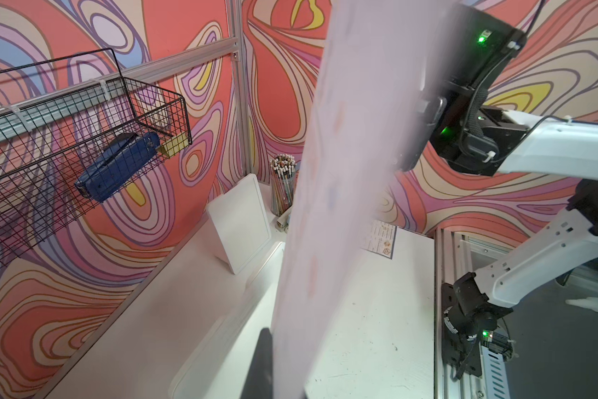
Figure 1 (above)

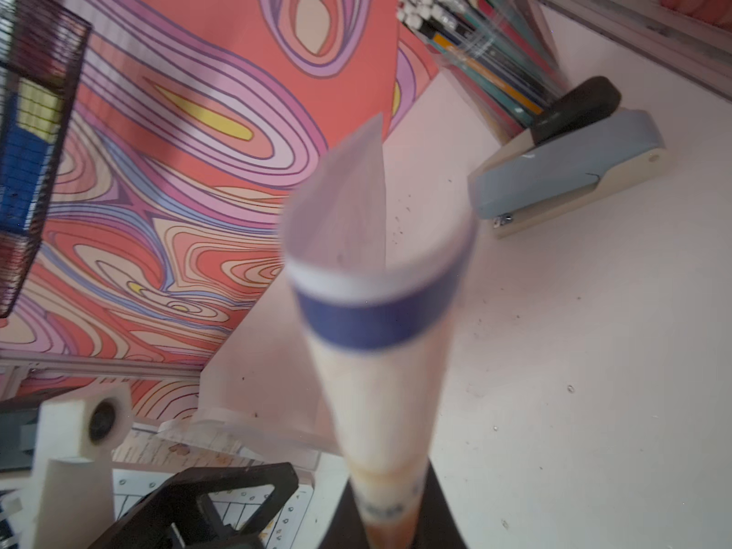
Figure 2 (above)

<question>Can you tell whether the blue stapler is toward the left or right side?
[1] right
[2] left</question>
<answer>[1] right</answer>
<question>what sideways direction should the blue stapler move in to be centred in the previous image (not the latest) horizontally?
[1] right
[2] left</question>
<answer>[1] right</answer>
